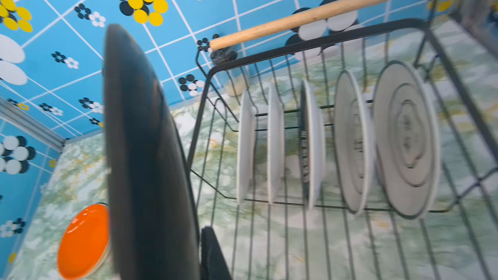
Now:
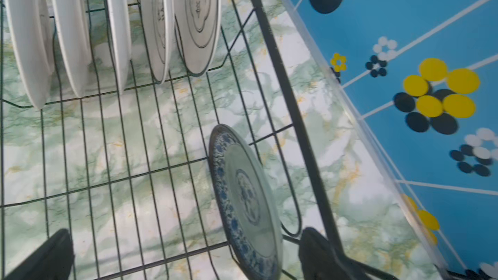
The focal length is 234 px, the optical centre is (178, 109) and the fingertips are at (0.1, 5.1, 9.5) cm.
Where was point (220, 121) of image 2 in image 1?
out of view
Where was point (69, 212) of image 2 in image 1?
out of view
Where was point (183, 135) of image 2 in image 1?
out of view
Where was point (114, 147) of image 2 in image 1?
[294, 260]
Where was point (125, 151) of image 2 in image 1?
[306, 269]
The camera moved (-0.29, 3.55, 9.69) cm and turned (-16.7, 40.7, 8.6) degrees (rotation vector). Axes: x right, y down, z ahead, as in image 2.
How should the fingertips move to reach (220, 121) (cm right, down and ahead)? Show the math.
In image 1: out of view, so can't triangulate
Estimated depth ~ 35.1 cm
Right of the camera = (x - centre x) * depth / focal length = (220 - 178) * 35.1 / 234 = 6.3 cm
Down from the camera = (y - centre y) * depth / focal length = (121 - 109) * 35.1 / 234 = 1.8 cm
From the fingertips = (right, down, depth) - fingertips = (6.3, 1.8, 35.1) - (0.1, 5.1, 9.5) = (6.2, -3.3, 25.6) cm
Is that point where the fingertips would close? no
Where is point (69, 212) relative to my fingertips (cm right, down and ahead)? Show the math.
In image 1: out of view, so can't triangulate
Estimated depth ~ 30.7 cm
Right of the camera ~ -14.5 cm
Down from the camera ~ 12.7 cm
From the fingertips = (right, down, depth) - fingertips = (-14.5, 12.7, 30.7) - (0.1, 5.1, 9.5) = (-14.6, 7.6, 21.2) cm
Is that point where the fingertips would close? no
